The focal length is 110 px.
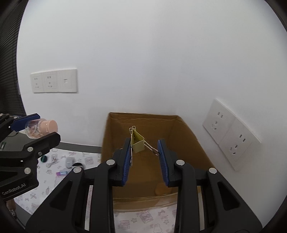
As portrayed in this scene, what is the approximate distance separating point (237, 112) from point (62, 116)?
59.8cm

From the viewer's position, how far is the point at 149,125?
44.3 centimetres

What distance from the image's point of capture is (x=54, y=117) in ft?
1.26

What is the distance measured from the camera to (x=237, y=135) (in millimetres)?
167

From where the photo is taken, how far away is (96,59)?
304 mm

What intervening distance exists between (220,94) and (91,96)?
410 mm

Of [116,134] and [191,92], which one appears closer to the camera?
[191,92]

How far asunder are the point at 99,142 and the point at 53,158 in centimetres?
26.5

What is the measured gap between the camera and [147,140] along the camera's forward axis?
48.6 cm

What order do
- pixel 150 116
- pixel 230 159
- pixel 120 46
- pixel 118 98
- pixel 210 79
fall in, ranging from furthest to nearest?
pixel 150 116 → pixel 118 98 → pixel 120 46 → pixel 210 79 → pixel 230 159

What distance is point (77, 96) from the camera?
0.36 m

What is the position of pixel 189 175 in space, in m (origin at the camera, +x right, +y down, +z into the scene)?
(0.030, 0.041, 0.061)

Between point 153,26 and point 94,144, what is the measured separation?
0.56 m

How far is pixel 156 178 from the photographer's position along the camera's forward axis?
38.8cm

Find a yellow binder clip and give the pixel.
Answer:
(137, 142)

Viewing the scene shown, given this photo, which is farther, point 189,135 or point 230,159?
point 189,135

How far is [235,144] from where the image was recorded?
0.551 ft

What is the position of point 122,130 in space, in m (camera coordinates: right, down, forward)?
(-0.086, 0.068, 0.435)
